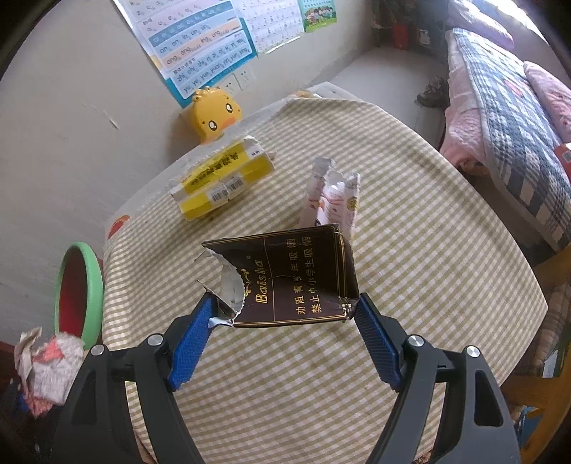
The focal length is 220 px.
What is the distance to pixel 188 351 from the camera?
0.072m

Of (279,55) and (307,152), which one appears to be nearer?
(307,152)

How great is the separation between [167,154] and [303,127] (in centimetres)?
51.6

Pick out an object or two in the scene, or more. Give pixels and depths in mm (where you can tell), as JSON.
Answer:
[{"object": "torn dark brown cigarette pack", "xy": [296, 281], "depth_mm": 109}, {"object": "pink-white wrapper", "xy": [331, 196], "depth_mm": 208}, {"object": "paper wad", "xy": [46, 371]}]

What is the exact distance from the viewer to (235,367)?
18.6 centimetres

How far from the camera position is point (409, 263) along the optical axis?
0.620 ft

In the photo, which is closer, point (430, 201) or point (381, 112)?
point (430, 201)

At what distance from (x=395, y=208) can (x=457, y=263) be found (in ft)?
0.301

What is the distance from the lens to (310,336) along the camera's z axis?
0.607ft

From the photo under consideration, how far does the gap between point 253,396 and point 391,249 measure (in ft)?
0.647

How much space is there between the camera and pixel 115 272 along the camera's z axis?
0.852 feet

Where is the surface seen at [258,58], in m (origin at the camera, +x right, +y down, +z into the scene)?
(-0.112, -0.723, 0.647)

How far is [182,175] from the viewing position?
0.313 m

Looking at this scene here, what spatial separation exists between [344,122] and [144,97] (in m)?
0.554

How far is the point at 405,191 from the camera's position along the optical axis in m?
0.219

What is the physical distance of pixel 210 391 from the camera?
0.178m

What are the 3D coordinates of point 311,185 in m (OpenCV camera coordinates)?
(0.025, -0.055, 0.216)

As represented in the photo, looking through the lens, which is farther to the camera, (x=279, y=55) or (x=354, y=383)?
(x=279, y=55)
